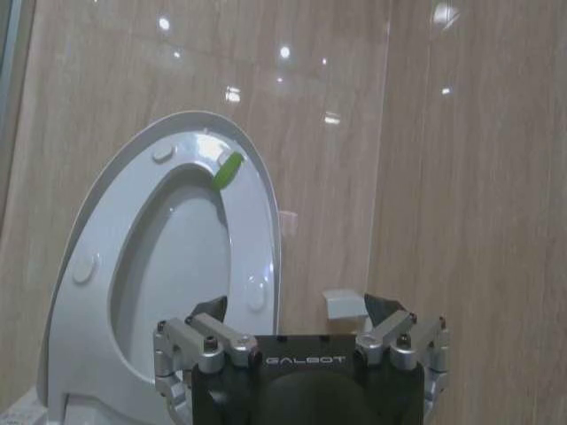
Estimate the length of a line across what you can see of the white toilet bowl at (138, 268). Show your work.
True size ~ 37.6 cm
Edges: (61, 268), (279, 268)
Size in pixels = 279 - 61 = 218 px
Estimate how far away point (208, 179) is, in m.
0.577
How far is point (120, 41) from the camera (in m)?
0.852
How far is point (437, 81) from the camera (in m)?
0.644
